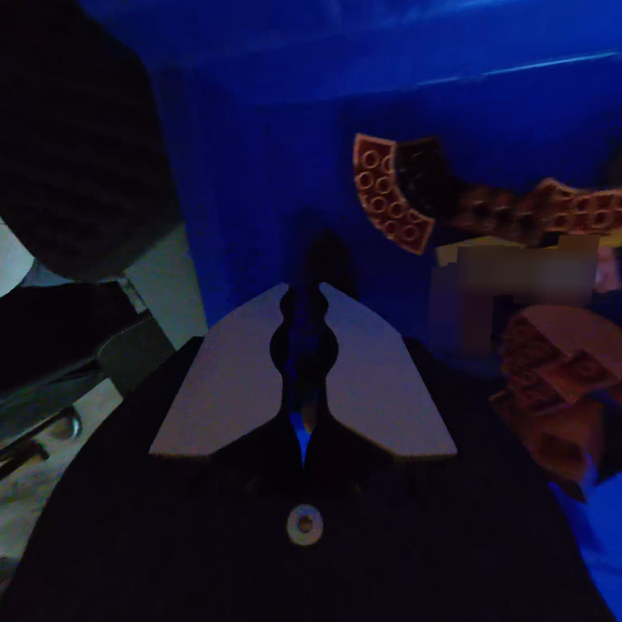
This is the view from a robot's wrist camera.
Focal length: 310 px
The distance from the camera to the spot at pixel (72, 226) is 17.7 centimeters.
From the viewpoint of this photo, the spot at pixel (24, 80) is 15.2 centimeters away.
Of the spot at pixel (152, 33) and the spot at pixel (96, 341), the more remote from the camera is the spot at pixel (96, 341).
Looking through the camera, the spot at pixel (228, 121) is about 11.4 centimeters away.
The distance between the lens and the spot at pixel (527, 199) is 11.5 centimeters.
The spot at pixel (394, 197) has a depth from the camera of 12.9 centimeters.
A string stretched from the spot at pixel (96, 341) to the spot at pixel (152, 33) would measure 42.6 centimeters.
